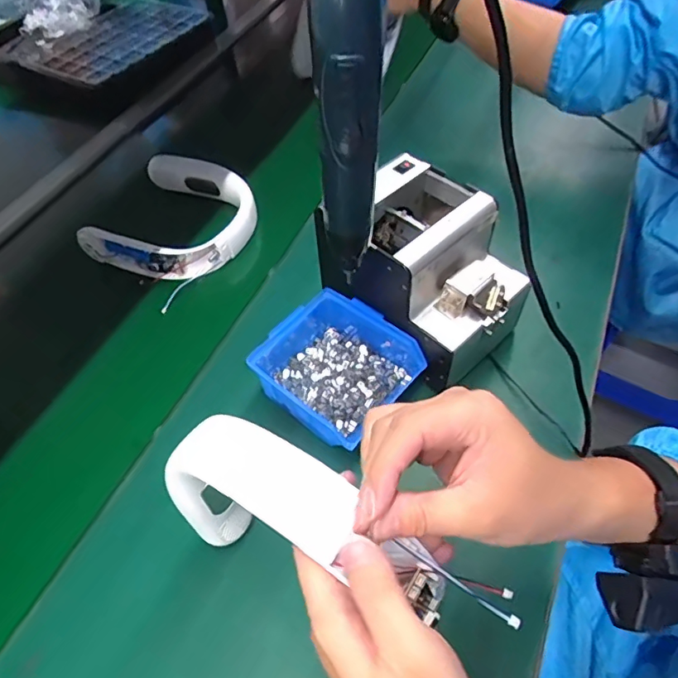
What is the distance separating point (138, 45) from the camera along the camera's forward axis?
1040mm

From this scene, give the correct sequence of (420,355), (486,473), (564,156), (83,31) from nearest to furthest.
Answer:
(486,473) → (420,355) → (564,156) → (83,31)

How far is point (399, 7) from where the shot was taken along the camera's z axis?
2.670 ft

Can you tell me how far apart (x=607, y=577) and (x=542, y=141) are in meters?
0.641

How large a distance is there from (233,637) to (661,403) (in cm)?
118.6

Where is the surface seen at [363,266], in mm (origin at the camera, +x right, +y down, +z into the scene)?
(23, -68, 475)

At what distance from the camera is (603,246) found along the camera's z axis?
2.617 ft

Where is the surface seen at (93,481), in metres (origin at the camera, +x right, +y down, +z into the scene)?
(-0.395, 0.229, 0.799)

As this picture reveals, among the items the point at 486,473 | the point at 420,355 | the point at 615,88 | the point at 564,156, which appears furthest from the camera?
the point at 564,156

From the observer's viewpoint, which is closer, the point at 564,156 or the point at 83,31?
the point at 564,156

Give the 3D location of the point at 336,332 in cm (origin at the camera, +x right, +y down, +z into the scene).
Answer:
(-0.3, -0.7, 55.9)

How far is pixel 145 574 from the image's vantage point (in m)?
0.434

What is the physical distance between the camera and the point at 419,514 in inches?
9.38

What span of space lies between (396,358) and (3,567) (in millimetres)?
640

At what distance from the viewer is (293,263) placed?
0.650m

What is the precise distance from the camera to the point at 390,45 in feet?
2.929

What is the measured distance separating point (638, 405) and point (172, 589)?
1186mm

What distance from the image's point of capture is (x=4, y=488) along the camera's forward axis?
2.411 feet

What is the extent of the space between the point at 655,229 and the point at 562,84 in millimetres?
298

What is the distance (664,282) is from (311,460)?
0.795 meters

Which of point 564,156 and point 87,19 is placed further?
point 87,19

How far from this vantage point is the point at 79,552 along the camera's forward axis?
0.426 metres

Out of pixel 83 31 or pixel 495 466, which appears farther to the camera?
pixel 83 31
